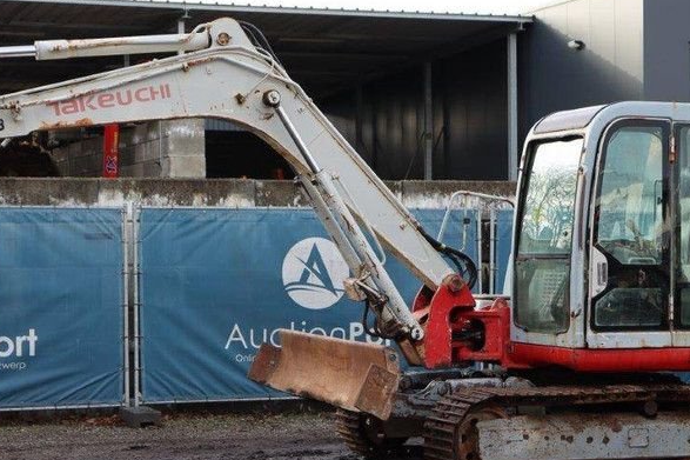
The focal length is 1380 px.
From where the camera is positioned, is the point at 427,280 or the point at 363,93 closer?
the point at 427,280

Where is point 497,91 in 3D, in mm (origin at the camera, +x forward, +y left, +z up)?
(31298, -3474, 3153)

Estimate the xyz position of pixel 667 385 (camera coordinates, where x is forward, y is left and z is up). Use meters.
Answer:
(10.80, -2.53, -1.22)

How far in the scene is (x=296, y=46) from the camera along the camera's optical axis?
1199 inches

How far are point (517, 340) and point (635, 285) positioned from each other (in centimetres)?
110

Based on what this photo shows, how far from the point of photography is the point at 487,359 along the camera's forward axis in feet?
36.1

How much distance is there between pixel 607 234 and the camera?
34.0 ft

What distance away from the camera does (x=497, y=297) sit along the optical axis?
1132 cm

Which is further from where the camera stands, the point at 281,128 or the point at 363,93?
the point at 363,93

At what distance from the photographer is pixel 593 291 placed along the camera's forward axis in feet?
33.8

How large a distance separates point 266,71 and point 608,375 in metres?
3.63

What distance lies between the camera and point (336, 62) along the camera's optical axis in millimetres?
33871

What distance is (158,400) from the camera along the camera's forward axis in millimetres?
14471

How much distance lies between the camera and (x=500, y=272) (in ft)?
53.7

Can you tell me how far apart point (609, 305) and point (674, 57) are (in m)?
16.2

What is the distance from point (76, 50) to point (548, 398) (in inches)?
172

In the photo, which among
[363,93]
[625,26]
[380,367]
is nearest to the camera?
[380,367]

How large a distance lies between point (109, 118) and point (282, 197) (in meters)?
6.36

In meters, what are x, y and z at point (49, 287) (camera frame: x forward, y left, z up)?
(14.28, 3.05, -0.60)

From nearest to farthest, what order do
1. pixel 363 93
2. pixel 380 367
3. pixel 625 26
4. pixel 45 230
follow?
1. pixel 380 367
2. pixel 45 230
3. pixel 625 26
4. pixel 363 93

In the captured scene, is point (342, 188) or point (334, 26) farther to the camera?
point (334, 26)

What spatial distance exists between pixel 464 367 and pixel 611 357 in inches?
61.0

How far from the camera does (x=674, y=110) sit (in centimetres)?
1056
